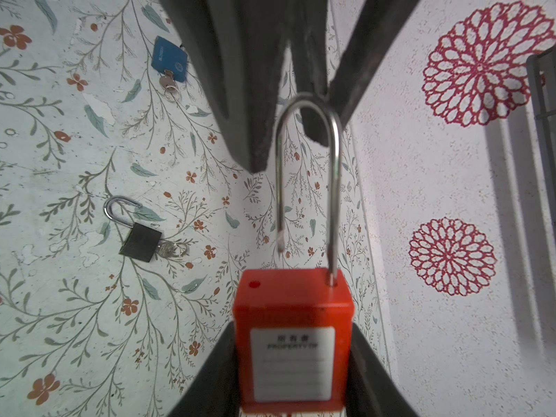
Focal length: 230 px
the red padlock at [293, 300] distance from the dark padlock at [139, 242]: 23 centimetres
the spot at pixel [366, 267] distance from the spot at pixel [102, 203]: 54 centimetres
the spot at pixel [415, 256] distance from the white label at [293, 364]: 61 centimetres
the blue padlock at [168, 59] distance from the spot at pixel [272, 390]: 33 centimetres
the spot at pixel [208, 368] distance from the spot at pixel [131, 187]: 24 centimetres
front-most of the blue padlock at [168, 59], the white label at [293, 364]: The white label
the dark padlock at [139, 242] depth from viewpoint: 25 centimetres
the spot at pixel [366, 267]-the spot at pixel [272, 390] closer to camera: The spot at pixel [272, 390]
